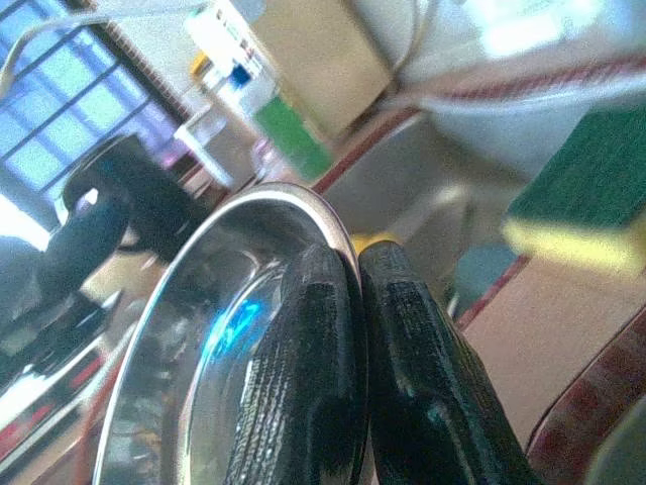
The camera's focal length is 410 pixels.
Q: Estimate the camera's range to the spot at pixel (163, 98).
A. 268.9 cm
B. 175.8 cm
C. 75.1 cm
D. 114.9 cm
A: D
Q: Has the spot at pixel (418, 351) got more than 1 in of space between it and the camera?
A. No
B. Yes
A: B
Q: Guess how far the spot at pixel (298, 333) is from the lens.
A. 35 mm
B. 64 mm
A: B
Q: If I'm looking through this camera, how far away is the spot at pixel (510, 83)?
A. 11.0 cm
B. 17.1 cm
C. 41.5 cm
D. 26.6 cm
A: C
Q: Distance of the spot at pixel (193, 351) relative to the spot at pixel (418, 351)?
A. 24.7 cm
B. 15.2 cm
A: B
